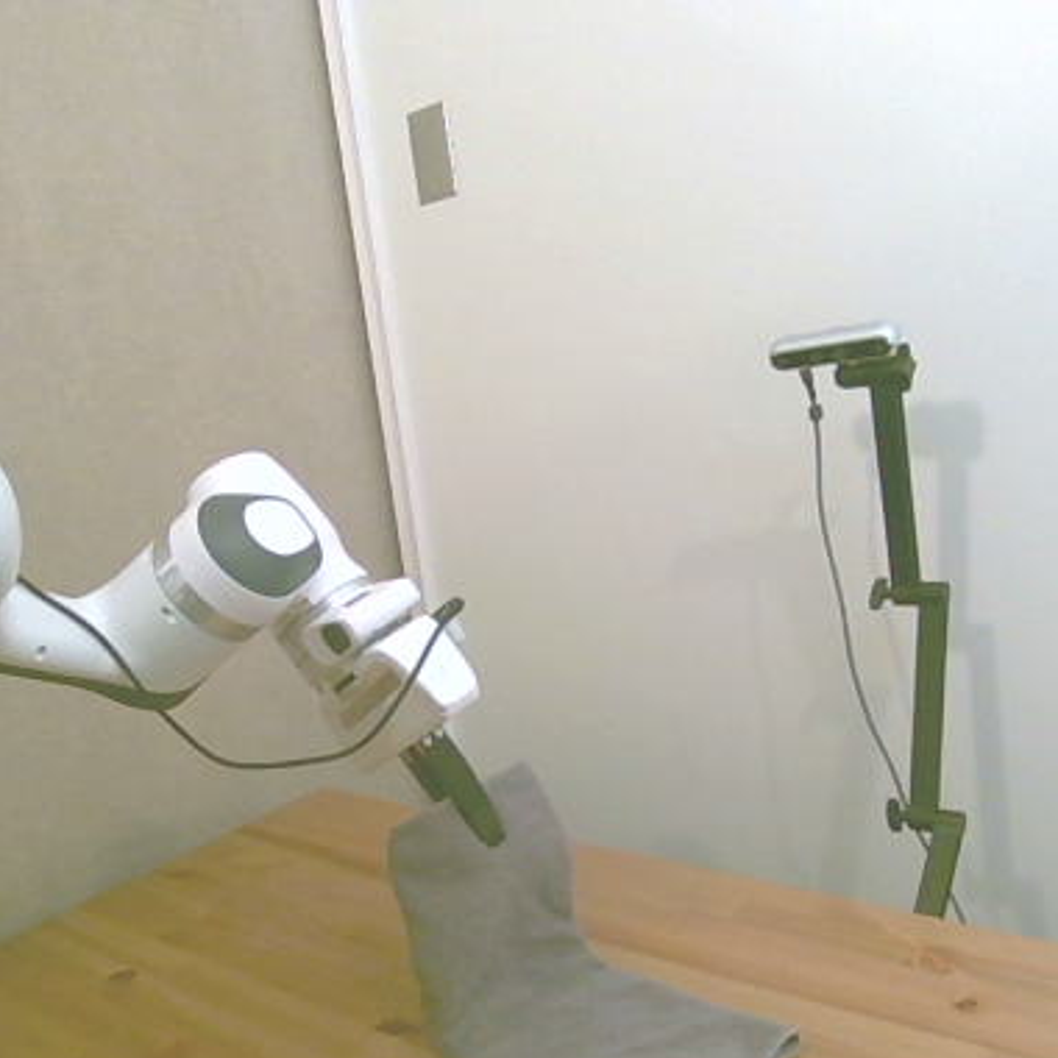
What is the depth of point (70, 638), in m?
0.716
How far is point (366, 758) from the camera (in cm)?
89.0
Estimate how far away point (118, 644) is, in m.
0.741
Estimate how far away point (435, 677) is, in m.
0.741
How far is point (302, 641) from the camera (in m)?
0.800
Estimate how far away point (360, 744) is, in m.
0.883
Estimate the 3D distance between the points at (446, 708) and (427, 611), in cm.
7.2
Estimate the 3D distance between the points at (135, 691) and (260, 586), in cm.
12.7
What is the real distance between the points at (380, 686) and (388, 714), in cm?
2.3
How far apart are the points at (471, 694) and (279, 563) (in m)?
0.155
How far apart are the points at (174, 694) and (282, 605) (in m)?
0.109
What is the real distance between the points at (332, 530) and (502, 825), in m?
0.254
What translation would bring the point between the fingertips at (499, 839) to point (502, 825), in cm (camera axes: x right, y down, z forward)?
0.2, -1.1, -0.5
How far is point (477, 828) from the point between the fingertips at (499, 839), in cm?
2.1
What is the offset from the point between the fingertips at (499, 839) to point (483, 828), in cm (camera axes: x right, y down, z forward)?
-1.3, -1.0, -1.3
